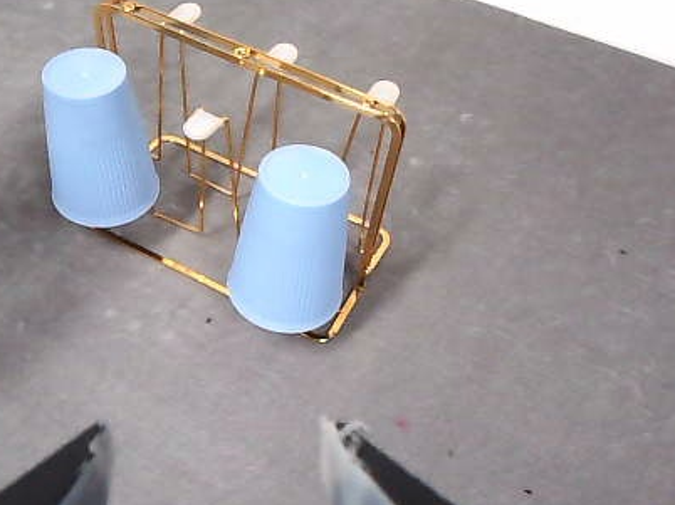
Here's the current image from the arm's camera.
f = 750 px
Q1. Let me know whether the pale blue ribbed cup @ (104, 180) exceeds 1 inch in width. Answer yes or no.
A1. yes

